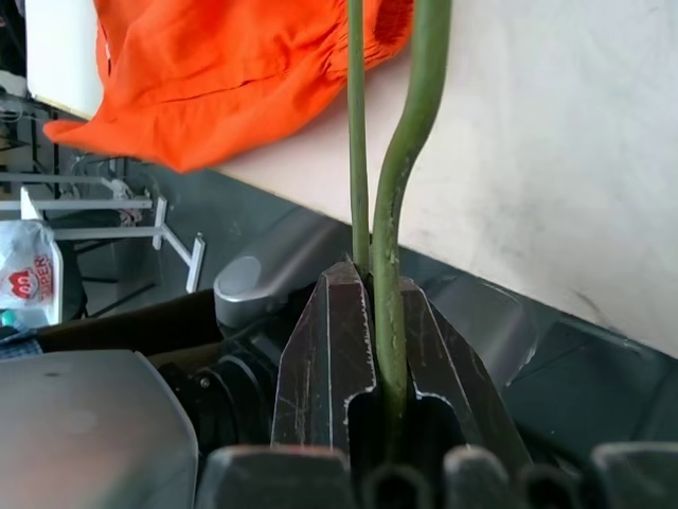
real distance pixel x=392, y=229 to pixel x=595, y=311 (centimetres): 10.4
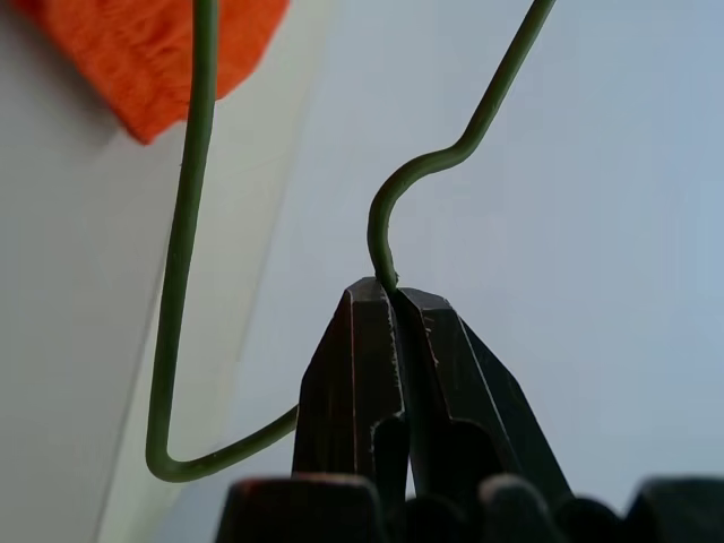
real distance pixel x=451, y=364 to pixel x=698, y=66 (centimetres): 81.4
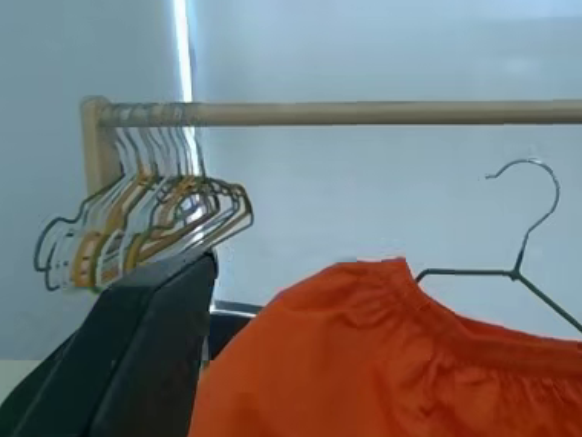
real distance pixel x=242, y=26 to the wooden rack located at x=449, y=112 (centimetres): 54.3
